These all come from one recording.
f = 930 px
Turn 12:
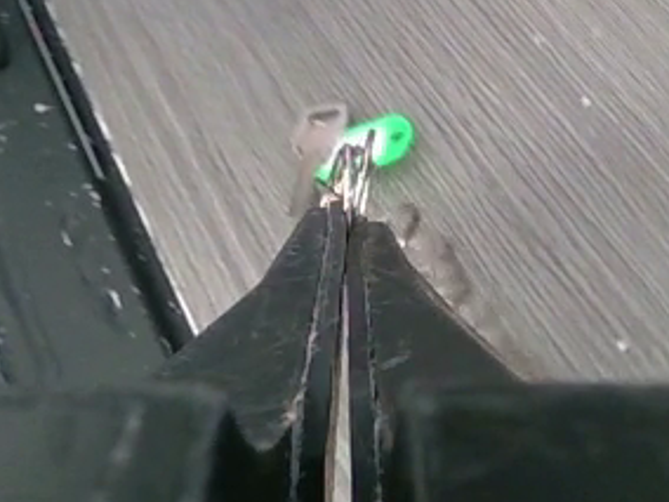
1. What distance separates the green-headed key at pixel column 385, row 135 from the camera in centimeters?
Approximately 34.8 centimeters.
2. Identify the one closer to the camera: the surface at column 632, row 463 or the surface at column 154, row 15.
The surface at column 632, row 463.
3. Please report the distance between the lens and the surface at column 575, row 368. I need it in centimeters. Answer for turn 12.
Approximately 31.1 centimeters.
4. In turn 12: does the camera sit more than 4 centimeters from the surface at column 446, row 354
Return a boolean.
True
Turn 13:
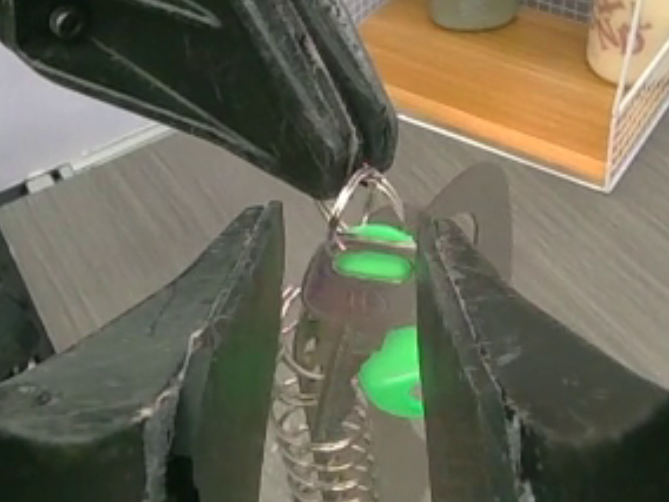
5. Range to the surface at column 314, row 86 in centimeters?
Approximately 16.5 centimeters.
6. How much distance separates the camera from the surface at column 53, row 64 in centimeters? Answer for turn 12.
Approximately 42.2 centimeters.
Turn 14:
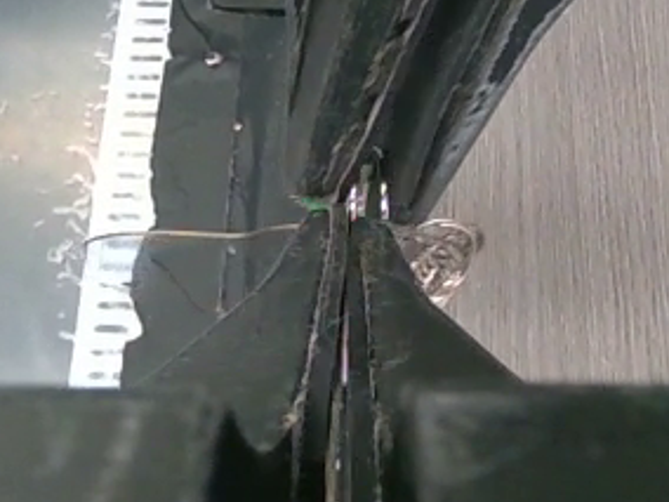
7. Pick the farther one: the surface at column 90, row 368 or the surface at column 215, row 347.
The surface at column 90, row 368.
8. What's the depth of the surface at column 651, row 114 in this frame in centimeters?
Approximately 47.5 centimeters.
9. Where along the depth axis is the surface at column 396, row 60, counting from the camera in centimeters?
Approximately 12.8 centimeters.
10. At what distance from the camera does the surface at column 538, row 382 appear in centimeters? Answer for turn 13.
Approximately 8.1 centimeters.
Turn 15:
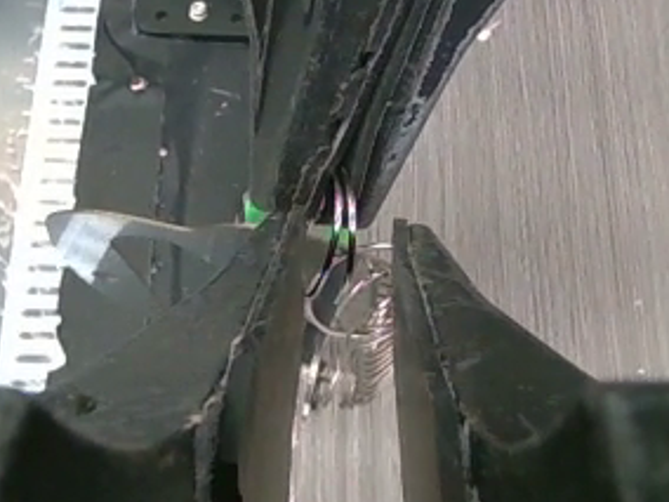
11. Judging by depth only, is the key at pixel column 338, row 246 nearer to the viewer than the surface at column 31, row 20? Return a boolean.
True
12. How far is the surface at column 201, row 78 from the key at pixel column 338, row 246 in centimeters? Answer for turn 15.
Approximately 34.7 centimeters.
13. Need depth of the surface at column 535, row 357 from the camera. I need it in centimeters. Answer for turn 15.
Approximately 9.0 centimeters.
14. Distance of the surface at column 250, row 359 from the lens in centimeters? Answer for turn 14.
Approximately 8.9 centimeters.
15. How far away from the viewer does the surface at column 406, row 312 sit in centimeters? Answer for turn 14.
Approximately 10.2 centimeters.
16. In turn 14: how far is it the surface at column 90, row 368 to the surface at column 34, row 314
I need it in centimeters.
Approximately 3.9 centimeters.
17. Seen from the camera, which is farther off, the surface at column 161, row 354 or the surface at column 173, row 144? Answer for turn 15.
The surface at column 173, row 144.
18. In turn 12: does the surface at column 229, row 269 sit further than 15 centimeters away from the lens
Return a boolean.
True
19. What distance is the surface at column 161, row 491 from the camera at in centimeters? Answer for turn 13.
Approximately 6.6 centimeters.
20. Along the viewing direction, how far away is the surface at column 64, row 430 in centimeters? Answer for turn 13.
Approximately 6.5 centimeters.
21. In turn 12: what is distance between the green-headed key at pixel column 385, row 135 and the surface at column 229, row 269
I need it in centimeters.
Approximately 7.8 centimeters.
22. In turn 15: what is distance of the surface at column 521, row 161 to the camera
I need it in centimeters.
Approximately 48.9 centimeters.
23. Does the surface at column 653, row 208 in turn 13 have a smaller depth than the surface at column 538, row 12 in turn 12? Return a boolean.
False
